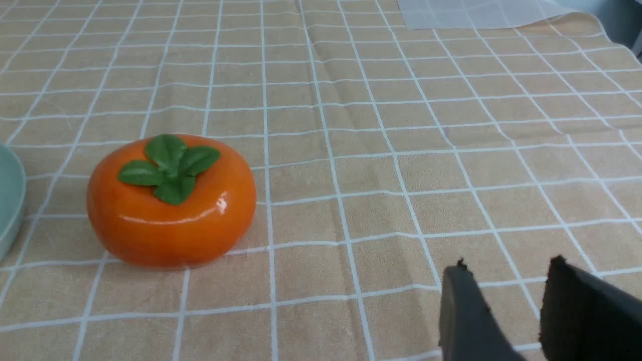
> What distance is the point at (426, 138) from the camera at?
around 14.1 inches
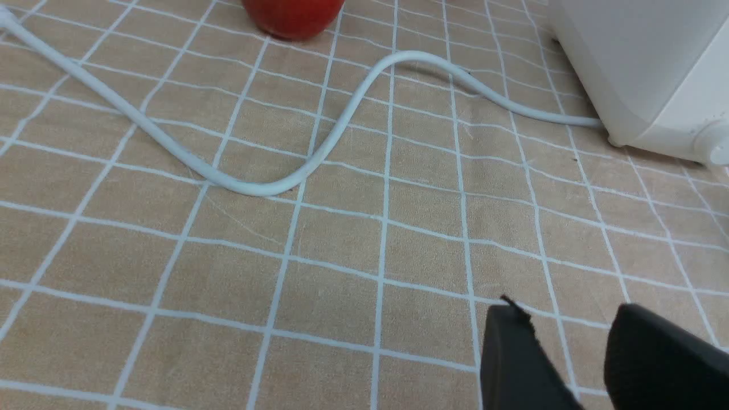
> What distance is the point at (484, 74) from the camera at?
around 17.5 inches
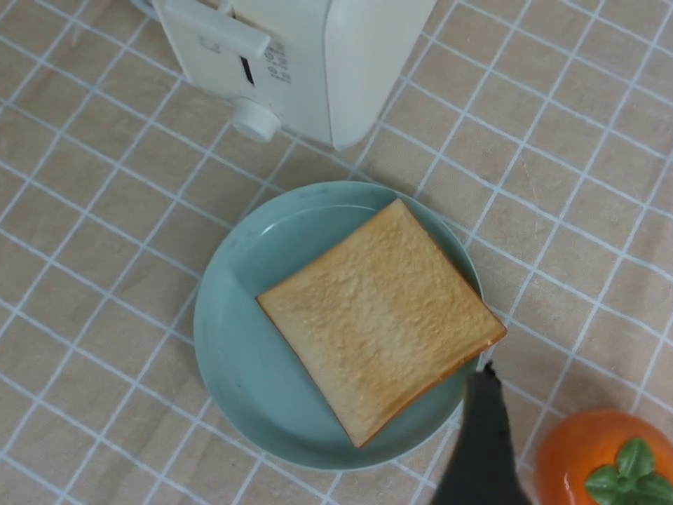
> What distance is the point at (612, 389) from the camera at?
around 15.8 inches
